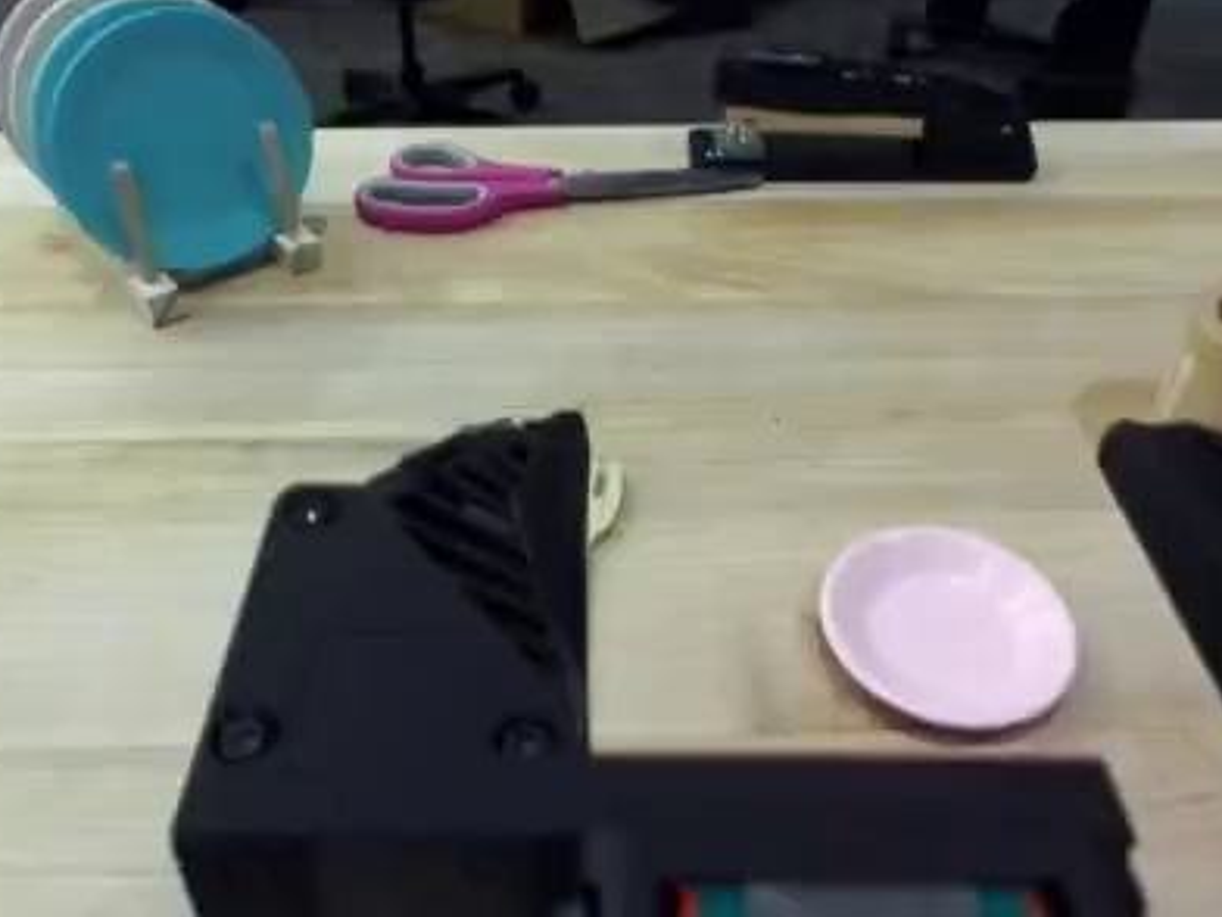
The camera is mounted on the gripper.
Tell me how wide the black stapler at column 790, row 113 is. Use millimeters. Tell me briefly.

Around 61 mm, I'd say.

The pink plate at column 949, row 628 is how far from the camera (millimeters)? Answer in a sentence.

Its depth is about 365 mm.

